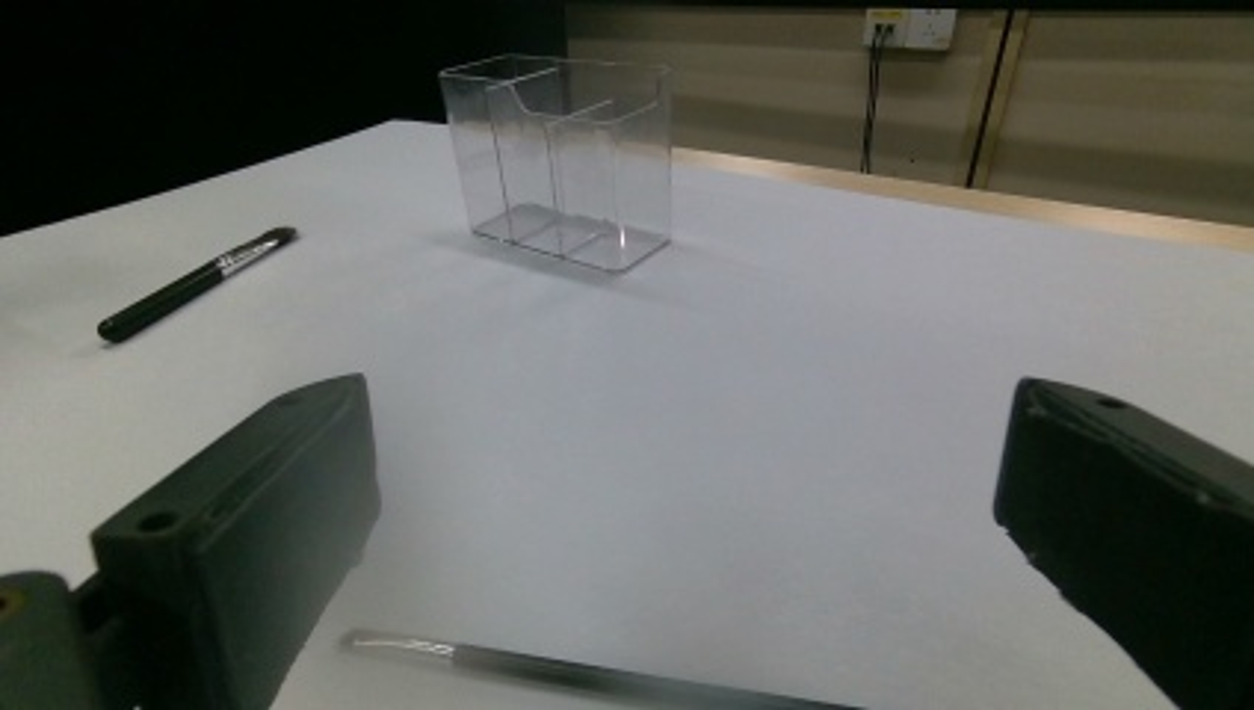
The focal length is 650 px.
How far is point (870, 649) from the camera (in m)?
0.17
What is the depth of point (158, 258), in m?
0.42
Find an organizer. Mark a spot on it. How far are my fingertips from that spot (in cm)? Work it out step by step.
Where the fingertips would meet: at (677, 391), depth ≈ 11.2 cm
Organizer: at (560, 122), depth ≈ 32.9 cm
Ahead = object depth - fingertip depth = 32.9 - 11.2 = 21.7 cm
Right of the fingertips ≈ -4.3 cm
Down from the fingertips ≈ -12.5 cm
Distance = √(ahead² + right² + down²) = √(21.7² + (-4.3)² + (-12.5)²) = 25.4 cm
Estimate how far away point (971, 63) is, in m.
1.27
